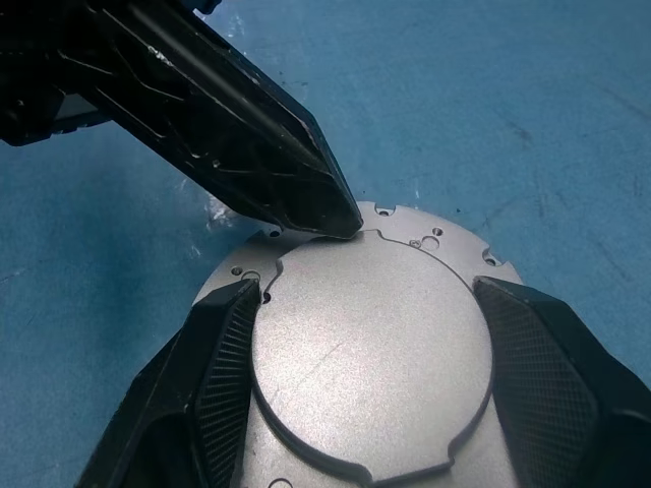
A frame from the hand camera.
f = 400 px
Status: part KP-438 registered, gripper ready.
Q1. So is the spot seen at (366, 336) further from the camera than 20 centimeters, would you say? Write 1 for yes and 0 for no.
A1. 0

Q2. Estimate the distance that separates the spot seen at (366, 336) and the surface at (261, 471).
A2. 3.4 centimeters

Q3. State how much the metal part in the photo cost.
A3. The photo can't show what the metal part cost, so I can't tell.

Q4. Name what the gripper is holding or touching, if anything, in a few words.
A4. A silver-grey metal part

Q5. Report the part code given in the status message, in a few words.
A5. KP-438

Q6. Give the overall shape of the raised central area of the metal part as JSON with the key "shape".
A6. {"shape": "round"}

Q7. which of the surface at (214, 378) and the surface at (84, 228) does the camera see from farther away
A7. the surface at (84, 228)

